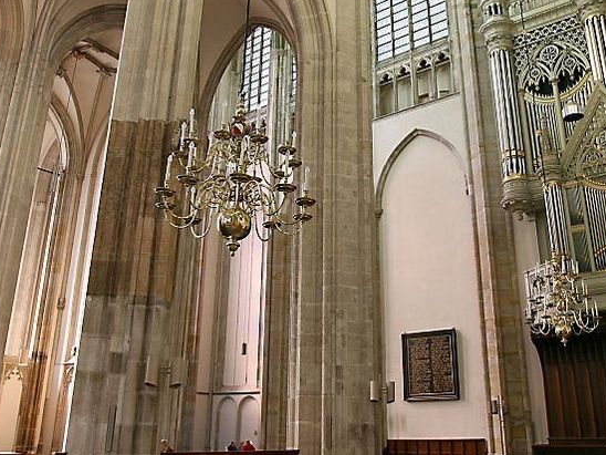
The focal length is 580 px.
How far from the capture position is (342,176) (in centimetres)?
982

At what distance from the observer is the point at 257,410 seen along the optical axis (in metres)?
16.7

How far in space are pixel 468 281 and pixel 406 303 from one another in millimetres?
1938

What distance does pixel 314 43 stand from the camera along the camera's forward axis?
1074 cm

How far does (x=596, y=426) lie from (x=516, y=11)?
10.3 m

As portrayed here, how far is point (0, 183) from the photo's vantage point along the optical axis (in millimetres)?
11654

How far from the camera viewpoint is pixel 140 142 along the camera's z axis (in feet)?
23.2

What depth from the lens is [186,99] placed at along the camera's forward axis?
751 cm

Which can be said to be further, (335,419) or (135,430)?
(335,419)

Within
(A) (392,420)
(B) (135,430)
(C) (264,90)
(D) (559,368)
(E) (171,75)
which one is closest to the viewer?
(B) (135,430)

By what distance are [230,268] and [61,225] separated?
5450 mm

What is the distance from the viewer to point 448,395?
14.2 metres

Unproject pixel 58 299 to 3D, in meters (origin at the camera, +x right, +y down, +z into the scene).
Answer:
(-7.39, 2.16, 17.97)

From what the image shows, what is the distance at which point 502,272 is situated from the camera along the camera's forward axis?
13729mm

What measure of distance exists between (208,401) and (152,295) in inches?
464

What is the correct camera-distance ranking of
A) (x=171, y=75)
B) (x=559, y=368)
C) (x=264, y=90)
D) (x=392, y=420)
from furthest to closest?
(x=264, y=90), (x=392, y=420), (x=559, y=368), (x=171, y=75)

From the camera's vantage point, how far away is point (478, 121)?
48.4 feet

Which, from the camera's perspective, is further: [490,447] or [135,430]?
[490,447]

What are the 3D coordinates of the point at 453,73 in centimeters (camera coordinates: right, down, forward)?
(426, -433, 1582)

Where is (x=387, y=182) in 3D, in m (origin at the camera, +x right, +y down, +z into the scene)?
(2.53, -1.36, 16.96)

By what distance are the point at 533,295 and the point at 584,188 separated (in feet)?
8.18

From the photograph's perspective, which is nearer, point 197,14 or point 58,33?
point 197,14

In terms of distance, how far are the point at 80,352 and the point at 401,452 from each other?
409 inches
